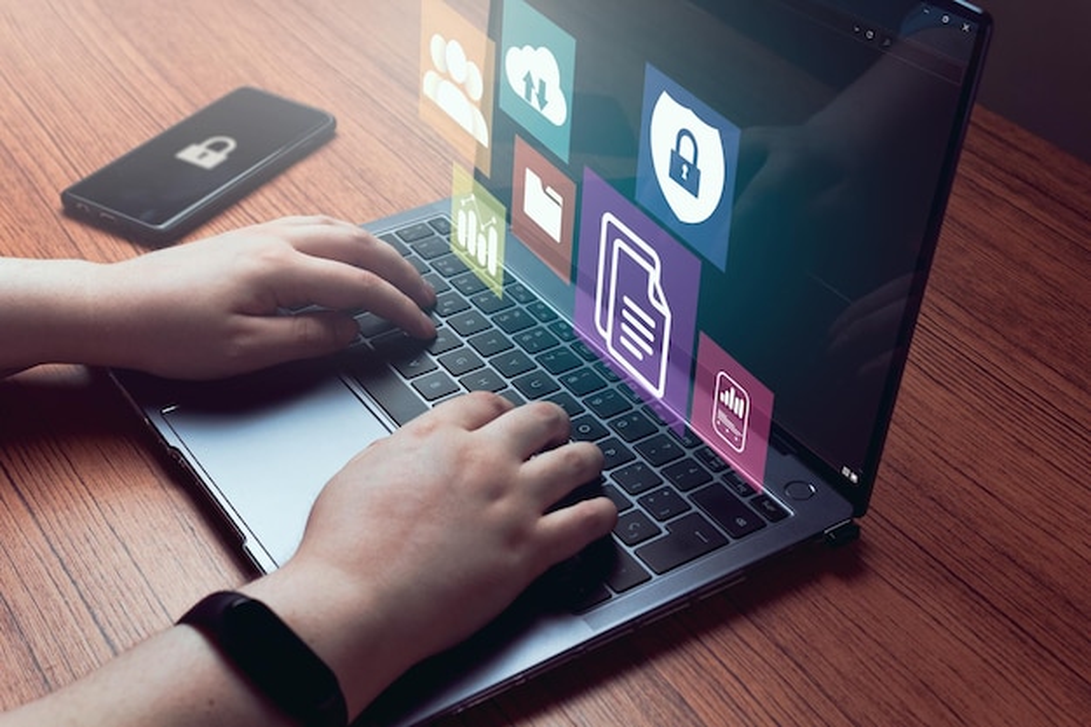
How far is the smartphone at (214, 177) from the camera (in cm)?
95.6
